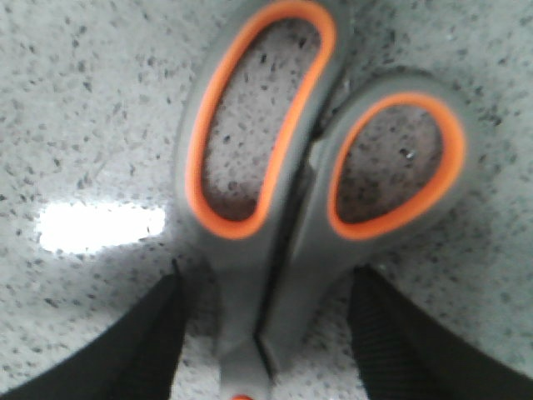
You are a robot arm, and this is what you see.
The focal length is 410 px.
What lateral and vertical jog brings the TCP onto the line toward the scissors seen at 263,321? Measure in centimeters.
0.2cm to the left, 0.5cm down
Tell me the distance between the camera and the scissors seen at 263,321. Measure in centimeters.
11.8cm
